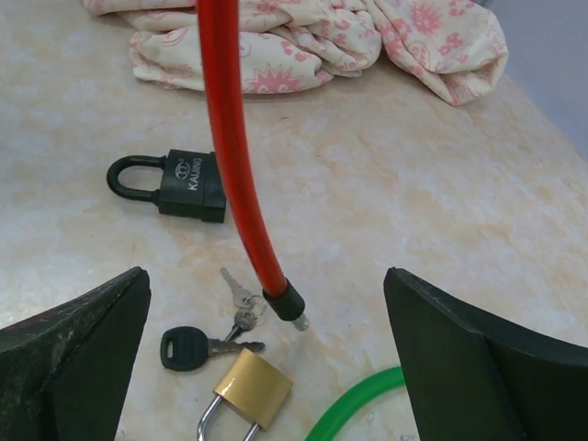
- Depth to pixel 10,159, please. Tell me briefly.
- Roughly 28.3 cm from the viewpoint.
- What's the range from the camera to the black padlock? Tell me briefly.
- Around 28.0 cm.
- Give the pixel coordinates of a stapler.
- I don't see the stapler anywhere in the frame.
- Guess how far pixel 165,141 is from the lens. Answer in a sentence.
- I'd estimate 33.4 cm.
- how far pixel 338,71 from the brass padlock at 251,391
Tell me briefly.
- roughly 34.6 cm
